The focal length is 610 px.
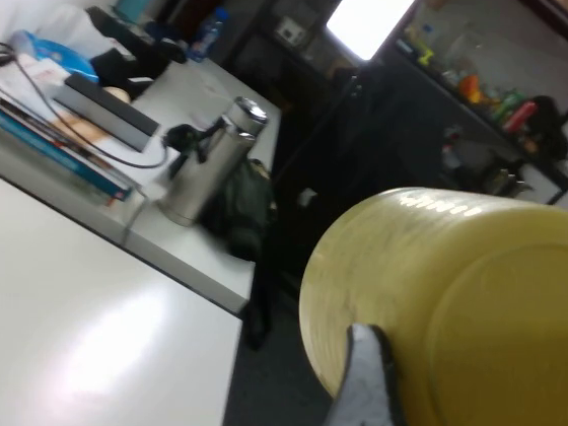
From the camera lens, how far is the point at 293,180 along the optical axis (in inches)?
97.22

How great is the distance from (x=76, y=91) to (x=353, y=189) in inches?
60.77

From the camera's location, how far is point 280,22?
2491mm

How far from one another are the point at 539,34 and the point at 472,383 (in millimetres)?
2677

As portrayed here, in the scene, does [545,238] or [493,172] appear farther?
[493,172]

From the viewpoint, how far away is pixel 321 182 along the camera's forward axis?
2469 mm

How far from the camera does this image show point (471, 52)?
2.511 meters

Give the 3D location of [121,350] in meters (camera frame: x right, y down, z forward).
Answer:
(-0.205, 0.174, 0.779)

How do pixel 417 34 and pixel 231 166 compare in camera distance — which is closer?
pixel 231 166

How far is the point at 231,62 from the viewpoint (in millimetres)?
2528

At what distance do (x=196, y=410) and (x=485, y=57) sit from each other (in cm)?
217.0

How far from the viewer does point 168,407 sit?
749 millimetres

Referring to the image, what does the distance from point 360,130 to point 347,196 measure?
27.6cm

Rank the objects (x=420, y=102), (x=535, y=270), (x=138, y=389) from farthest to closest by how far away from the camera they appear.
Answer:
(x=420, y=102)
(x=138, y=389)
(x=535, y=270)

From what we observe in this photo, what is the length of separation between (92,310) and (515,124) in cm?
215.9

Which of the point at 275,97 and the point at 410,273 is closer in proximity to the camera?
the point at 410,273

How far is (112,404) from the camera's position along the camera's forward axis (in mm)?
698

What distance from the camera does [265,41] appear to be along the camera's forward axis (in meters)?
2.492

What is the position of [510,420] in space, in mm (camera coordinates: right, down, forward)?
(41, 38, 112)

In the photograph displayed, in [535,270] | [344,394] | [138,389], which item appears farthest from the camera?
[138,389]

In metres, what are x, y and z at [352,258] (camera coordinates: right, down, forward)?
(0.019, 0.012, 0.167)

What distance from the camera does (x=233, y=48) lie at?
8.158 feet

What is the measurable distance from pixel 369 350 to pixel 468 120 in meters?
2.401
